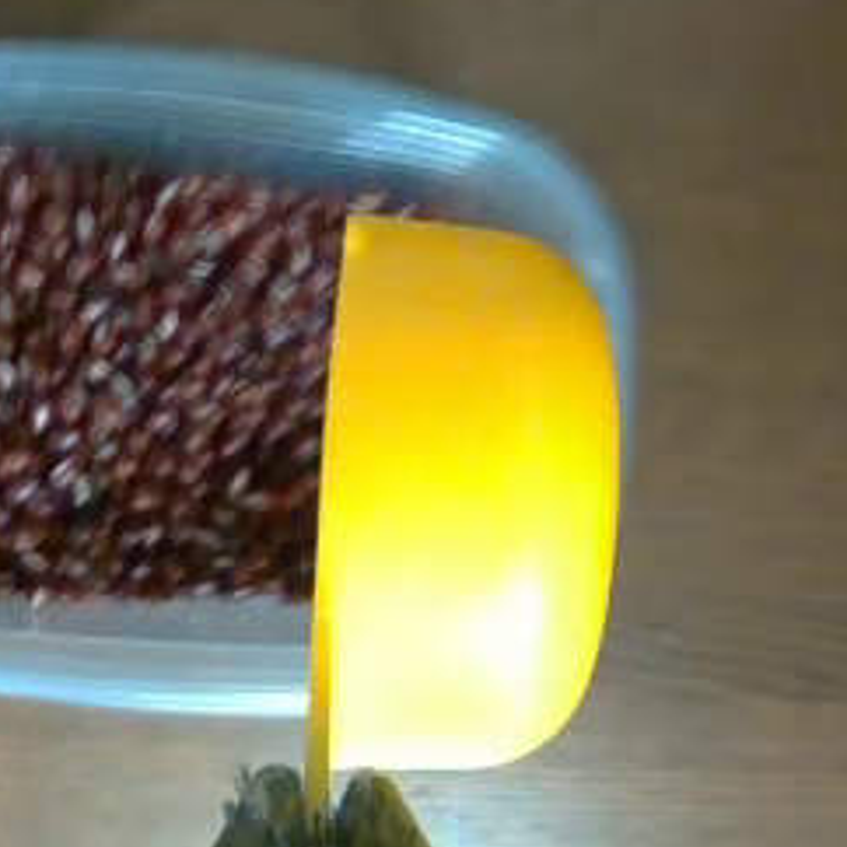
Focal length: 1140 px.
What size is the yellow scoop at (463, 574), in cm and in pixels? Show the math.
True size ≈ 4.9 cm
Endpoints: (453, 768), (483, 234)
Size in pixels = sqrt((483 - 453)^2 + (768 - 234)^2) = 535 px
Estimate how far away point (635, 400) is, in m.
0.31
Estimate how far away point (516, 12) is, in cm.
30.1
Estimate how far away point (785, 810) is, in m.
0.33
